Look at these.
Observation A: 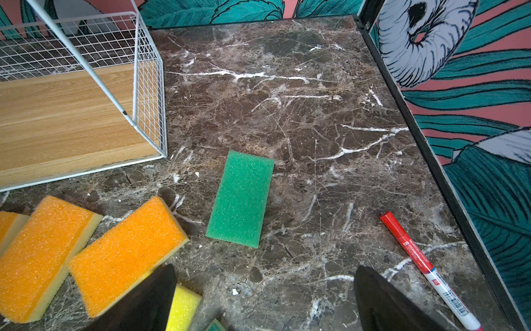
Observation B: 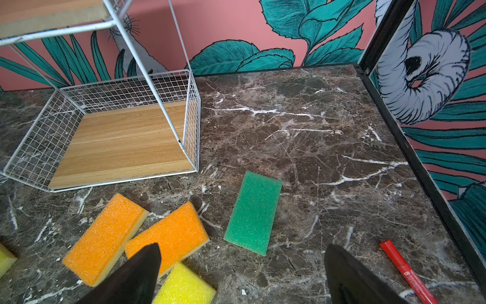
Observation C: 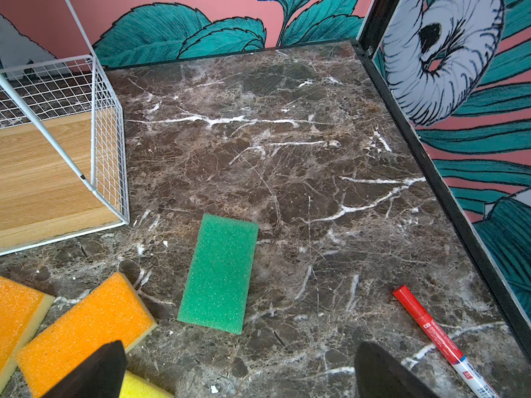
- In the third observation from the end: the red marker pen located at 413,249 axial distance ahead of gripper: 10.7 centimeters.
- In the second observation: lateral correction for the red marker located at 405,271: Right.
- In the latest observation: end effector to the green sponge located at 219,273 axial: 15.0 centimeters.
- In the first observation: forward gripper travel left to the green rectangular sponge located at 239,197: 14.8 centimeters.
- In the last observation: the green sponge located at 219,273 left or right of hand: Left.
